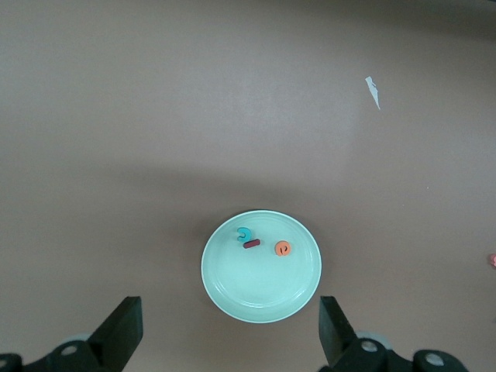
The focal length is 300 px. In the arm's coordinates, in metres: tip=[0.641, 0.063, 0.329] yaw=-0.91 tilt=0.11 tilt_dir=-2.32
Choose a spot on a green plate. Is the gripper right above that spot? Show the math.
Green plate: at (259, 286)
Going straight down, the gripper lands at: (240, 187)
Error right in the picture ≈ 0.027 m
Error up in the picture ≈ -0.173 m
Picture right, in the arm's axes = (cos(yaw), sin(yaw)) = (cos(-0.91), sin(-0.91)) = (0.614, -0.790)
Picture up, in the arm's axes = (-sin(yaw), cos(yaw)) = (0.790, 0.614)
Move = error right × picture right + error up × picture up = 0.027 × (0.614, -0.790) + (-0.173) × (0.790, 0.614) = (-0.120, -0.128) m
Goal = tip + move = (0.641, 0.063) + (-0.120, -0.128) = (0.521, -0.065) m
Distance to move = √((-0.120)² + (-0.128)²) = 0.175 m
Lined up (within 0.02 m)? 0.175 ≥ 0.02, so no
